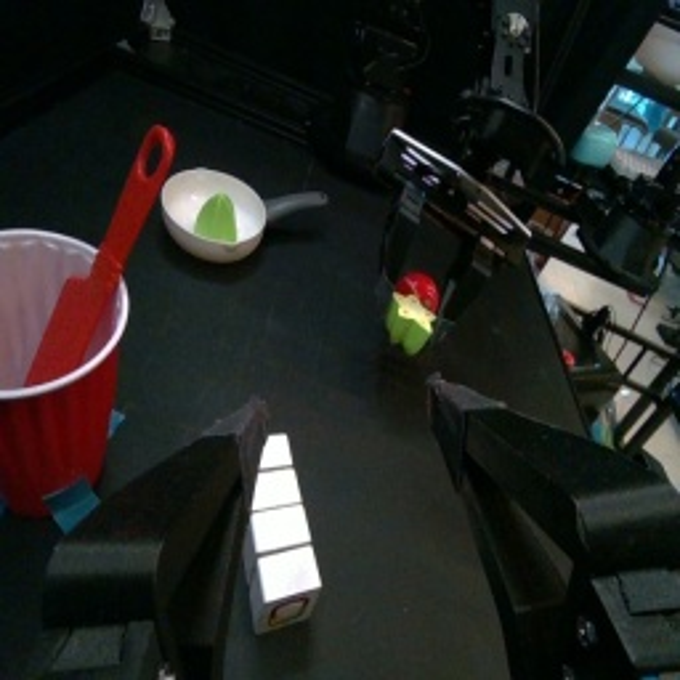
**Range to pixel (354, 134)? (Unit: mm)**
about 705 millimetres

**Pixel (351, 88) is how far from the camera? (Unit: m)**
about 0.702 metres

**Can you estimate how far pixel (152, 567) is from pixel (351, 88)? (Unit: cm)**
about 73.1 centimetres

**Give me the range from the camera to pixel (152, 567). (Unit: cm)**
about 6.0 centimetres

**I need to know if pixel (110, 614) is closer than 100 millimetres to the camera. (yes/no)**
yes

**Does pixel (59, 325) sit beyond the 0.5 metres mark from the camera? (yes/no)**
no

